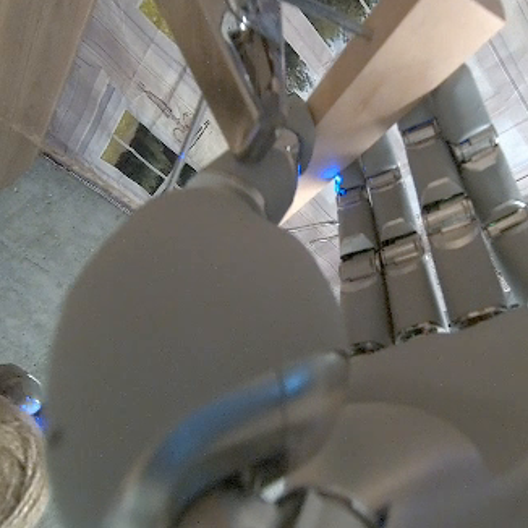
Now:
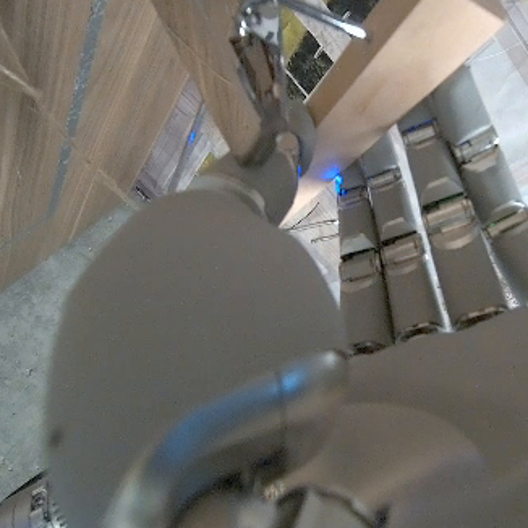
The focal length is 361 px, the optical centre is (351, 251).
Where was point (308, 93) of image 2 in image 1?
hidden
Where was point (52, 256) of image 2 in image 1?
out of view
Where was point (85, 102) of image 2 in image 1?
out of view
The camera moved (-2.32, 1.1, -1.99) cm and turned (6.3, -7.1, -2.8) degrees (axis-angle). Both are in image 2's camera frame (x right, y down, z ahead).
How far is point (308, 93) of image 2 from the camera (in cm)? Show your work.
Same point in image 1: hidden, so can't triangulate
Estimated depth: about 60.5 cm
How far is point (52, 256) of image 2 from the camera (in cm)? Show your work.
Same point in image 1: out of view, so can't triangulate
Estimated depth: about 80.1 cm
